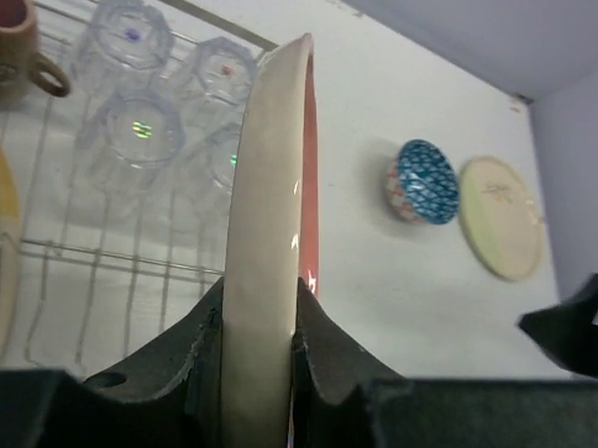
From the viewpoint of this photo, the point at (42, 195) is 0.40 metres away.
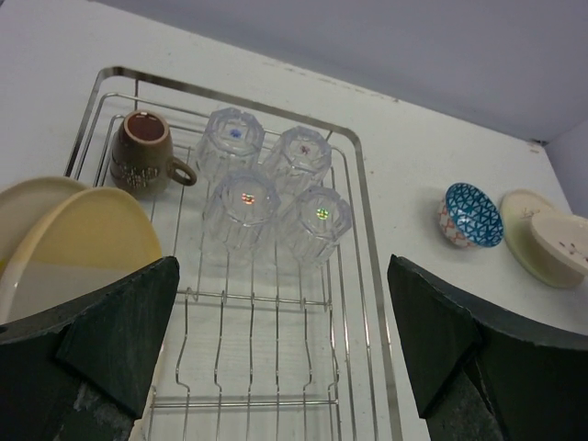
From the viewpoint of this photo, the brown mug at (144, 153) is 0.35 metres away.
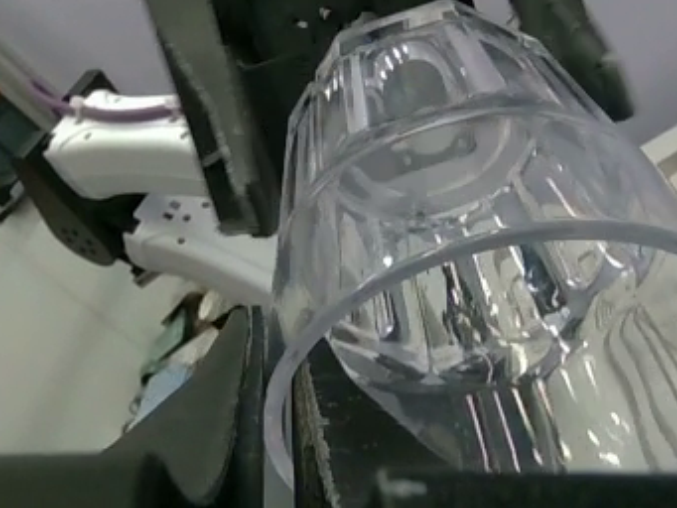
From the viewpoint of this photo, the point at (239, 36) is 0.26 metres away.
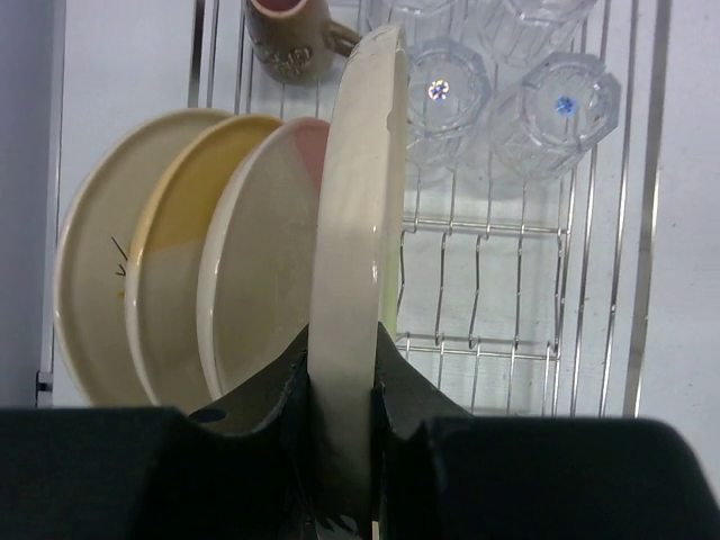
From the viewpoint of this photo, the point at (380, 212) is 0.09 metres away.
